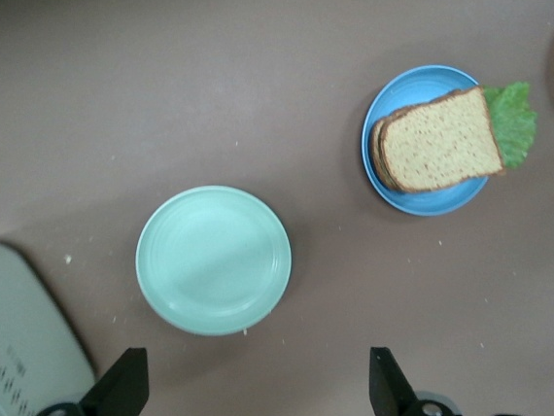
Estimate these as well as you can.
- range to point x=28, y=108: 0.454 m
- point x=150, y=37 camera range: 0.459 m
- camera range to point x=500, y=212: 0.554 m
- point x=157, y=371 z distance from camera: 0.525 m
